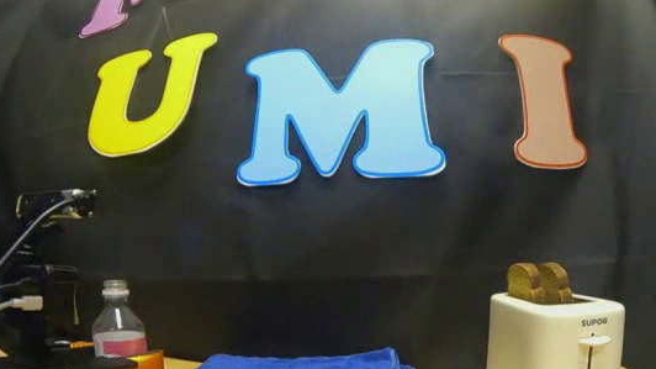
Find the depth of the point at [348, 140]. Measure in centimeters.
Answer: 66.2cm
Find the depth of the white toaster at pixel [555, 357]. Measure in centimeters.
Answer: 33.0cm
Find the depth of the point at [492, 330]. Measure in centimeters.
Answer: 50.4cm
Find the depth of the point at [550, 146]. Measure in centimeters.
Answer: 61.2cm
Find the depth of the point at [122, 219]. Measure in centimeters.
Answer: 70.4cm
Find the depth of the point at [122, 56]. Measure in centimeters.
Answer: 79.9cm
